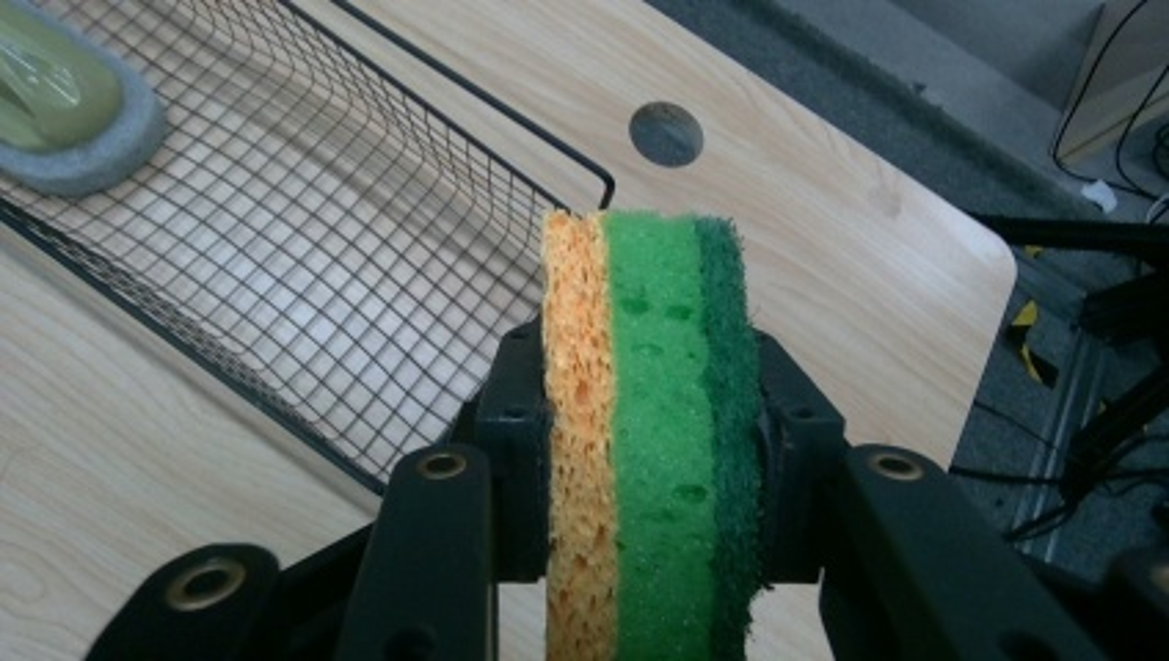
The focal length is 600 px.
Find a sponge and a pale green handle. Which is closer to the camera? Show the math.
Sponge: pixel (652, 353), depth ≈ 7.9 cm
Pale green handle: pixel (59, 84), depth ≈ 27.4 cm
Depths: 7.9 < 27.4
Closer: sponge
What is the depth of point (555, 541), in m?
0.076
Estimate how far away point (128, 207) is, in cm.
30.5
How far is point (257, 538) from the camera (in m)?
0.272
